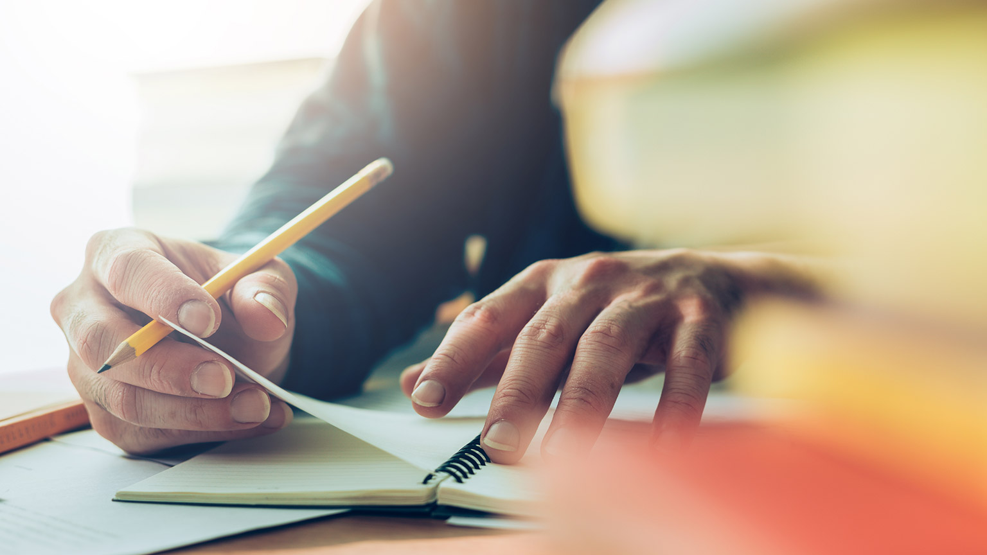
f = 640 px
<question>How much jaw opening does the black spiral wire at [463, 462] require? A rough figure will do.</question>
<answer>approximately 11 millimeters</answer>
